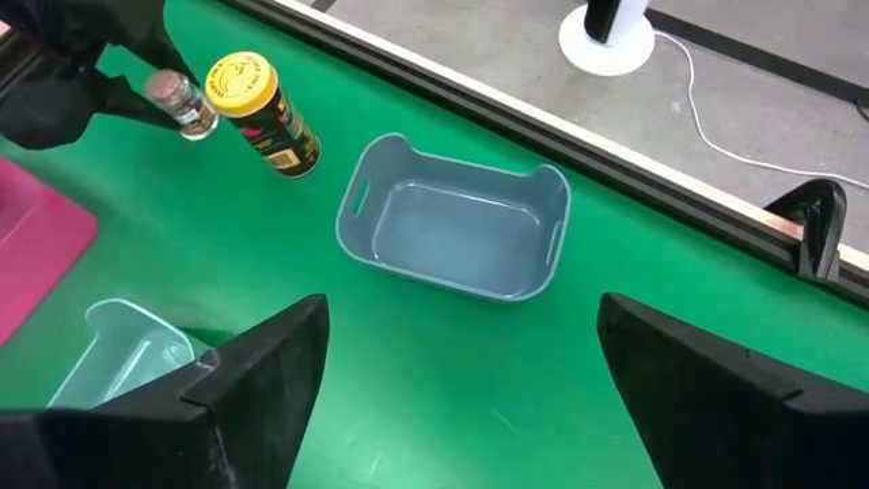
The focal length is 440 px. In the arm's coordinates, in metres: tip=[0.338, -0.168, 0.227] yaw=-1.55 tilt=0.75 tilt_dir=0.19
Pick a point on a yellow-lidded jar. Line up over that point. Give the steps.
Yellow-lidded jar: at (242, 90)
Going straight down, the gripper lands at: (495, 383)
Error right in the picture ≈ -0.164 m
Error up in the picture ≈ 0.186 m
Picture right, in the arm's axes = (cos(yaw), sin(yaw)) = (cos(-1.55), sin(-1.55)) = (0.021, -1.000)
Picture up, in the arm's axes = (-sin(yaw), cos(yaw)) = (1.000, 0.021)
Move = error right × picture right + error up × picture up = -0.164 × (0.021, -1.000) + 0.186 × (1.000, 0.021) = (0.183, 0.168) m
New position = tip + move = (0.338, -0.168) + (0.183, 0.168) = (0.521, 0.000) m
Length of the move = √(0.183² + 0.168²) = 0.248 m
Lined up before the move (within 0.02 m)? 0.248 ≥ 0.02, so no
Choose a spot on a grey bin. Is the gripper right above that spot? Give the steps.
Grey bin: at (454, 223)
Going straight down, the gripper lands at: (495, 383)
Error right in the picture ≈ -0.028 m
Error up in the picture ≈ 0.127 m
Picture right, in the arm's axes = (cos(yaw), sin(yaw)) = (cos(-1.55), sin(-1.55)) = (0.021, -1.000)
Picture up, in the arm's axes = (-sin(yaw), cos(yaw)) = (1.000, 0.021)
Move = error right × picture right + error up × picture up = -0.028 × (0.021, -1.000) + 0.127 × (1.000, 0.021) = (0.126, 0.031) m
New position = tip + move = (0.338, -0.168) + (0.126, 0.031) = (0.464, -0.137) m
Length of the move = √(0.126² + 0.031²) = 0.130 m
Lined up (within 0.02 m)? 0.130 ≥ 0.02, so no
